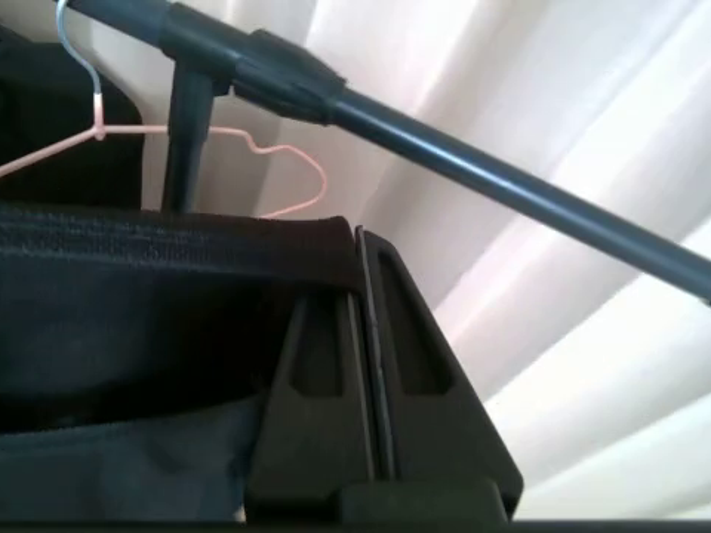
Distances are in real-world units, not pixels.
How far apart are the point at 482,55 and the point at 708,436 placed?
57.0 cm

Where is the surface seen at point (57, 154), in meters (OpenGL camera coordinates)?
(-0.269, 0.101, -0.411)

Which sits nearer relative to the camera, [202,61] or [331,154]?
[202,61]

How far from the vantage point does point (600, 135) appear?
42.0 cm

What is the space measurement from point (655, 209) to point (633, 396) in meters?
0.288

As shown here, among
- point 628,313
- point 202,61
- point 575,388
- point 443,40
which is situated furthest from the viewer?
point 575,388

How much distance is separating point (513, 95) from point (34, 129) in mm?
415

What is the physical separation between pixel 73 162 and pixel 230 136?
159 millimetres

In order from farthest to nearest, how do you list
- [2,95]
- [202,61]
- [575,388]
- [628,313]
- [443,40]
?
[575,388]
[628,313]
[443,40]
[2,95]
[202,61]

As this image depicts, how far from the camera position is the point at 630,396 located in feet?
2.073

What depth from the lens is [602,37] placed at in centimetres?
37.6

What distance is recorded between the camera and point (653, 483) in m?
0.758

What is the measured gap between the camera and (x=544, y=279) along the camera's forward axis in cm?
54.0

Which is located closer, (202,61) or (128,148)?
(202,61)

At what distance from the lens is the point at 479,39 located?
0.437m

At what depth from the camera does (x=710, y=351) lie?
55.3 cm

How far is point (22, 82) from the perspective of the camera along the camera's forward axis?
365 mm

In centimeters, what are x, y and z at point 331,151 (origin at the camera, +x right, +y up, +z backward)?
(-2.7, 12.3, -51.7)

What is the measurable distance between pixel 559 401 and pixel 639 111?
412 mm

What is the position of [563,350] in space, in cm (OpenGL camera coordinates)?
(24.8, -10.1, -59.7)

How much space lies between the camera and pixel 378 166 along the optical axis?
1.800 ft

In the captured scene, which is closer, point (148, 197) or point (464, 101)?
point (464, 101)

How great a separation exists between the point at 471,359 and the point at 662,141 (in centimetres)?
34.2
